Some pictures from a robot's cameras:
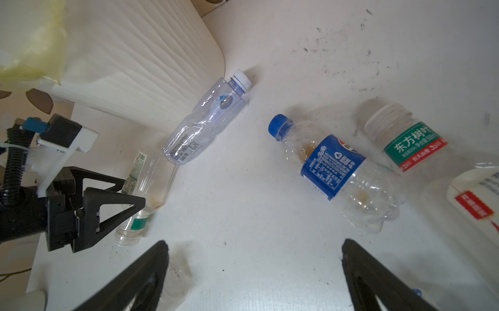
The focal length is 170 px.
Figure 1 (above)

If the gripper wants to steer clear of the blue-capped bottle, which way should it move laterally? Left.
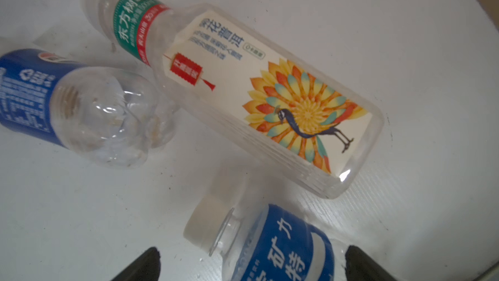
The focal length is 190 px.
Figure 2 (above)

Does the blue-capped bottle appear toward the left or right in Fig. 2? Left.
